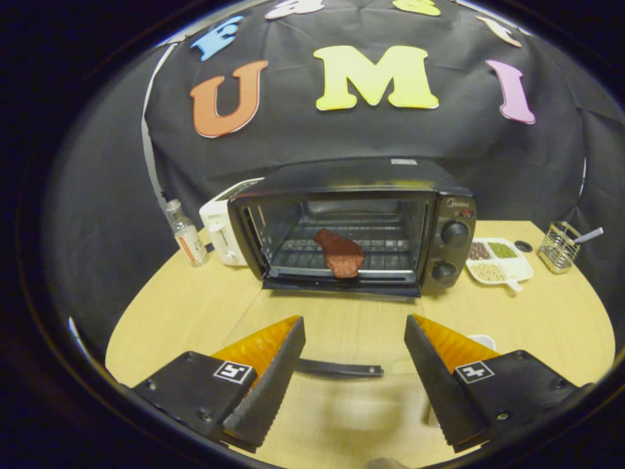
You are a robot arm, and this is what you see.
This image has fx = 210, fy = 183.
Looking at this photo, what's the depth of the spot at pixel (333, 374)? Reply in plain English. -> The camera is separated from the spot at pixel (333, 374) by 190 mm.
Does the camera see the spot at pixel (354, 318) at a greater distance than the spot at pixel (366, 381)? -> yep
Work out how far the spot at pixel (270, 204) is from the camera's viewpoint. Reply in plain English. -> The distance from the camera to the spot at pixel (270, 204) comes out to 286 mm.
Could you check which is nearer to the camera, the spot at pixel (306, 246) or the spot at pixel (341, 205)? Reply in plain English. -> Of the spot at pixel (306, 246) and the spot at pixel (341, 205), the one in front from the camera's view is the spot at pixel (306, 246).
